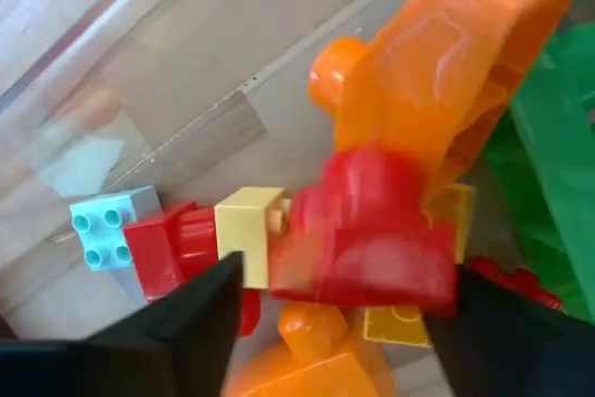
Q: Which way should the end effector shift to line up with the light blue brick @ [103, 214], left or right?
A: Left.
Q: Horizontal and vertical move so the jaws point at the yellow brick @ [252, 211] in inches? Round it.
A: 1 inch left, 0 inches up.
